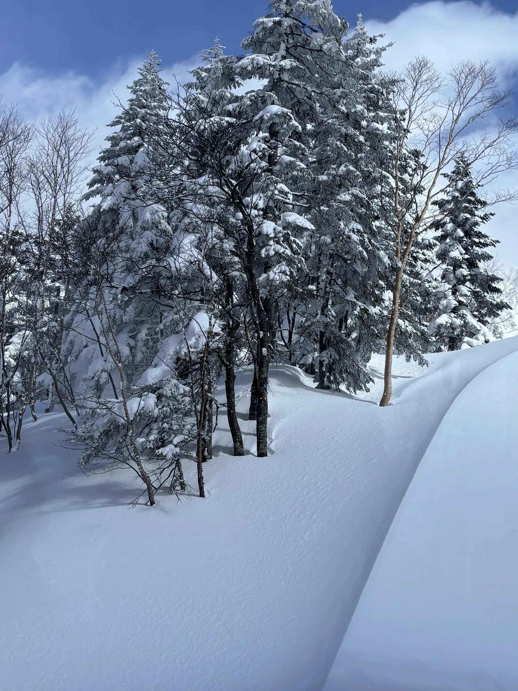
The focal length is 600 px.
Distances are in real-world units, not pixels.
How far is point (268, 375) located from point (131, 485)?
15.0 feet

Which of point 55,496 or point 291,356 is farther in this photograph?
point 291,356

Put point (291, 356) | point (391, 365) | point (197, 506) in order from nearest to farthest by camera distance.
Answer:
point (197, 506) → point (391, 365) → point (291, 356)

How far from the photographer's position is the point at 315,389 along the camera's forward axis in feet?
61.4

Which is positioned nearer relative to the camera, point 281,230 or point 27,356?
point 281,230

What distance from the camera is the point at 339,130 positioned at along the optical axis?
17.1 metres

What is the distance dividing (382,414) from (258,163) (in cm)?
725

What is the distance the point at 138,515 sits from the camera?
44.3ft

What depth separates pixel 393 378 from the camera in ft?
66.4

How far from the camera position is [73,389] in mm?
23992

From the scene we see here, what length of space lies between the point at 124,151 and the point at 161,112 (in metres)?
1.77

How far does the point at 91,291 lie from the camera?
55.9 feet

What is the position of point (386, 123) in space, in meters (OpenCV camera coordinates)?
(4.36, -7.56, 19.16)

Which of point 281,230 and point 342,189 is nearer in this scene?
point 281,230

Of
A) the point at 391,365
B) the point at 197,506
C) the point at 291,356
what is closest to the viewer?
the point at 197,506

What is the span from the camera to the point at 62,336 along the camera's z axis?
872 inches

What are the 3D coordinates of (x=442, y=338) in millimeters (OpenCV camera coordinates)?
(8587, -354, 27541)

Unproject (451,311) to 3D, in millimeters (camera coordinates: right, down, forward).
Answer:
(8849, -1546, 26802)

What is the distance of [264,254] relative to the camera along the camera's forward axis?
14369 mm

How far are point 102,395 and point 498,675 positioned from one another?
1277cm

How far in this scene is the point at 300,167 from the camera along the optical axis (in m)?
15.2

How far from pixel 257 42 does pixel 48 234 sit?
8.65m

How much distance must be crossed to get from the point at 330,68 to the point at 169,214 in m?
6.18
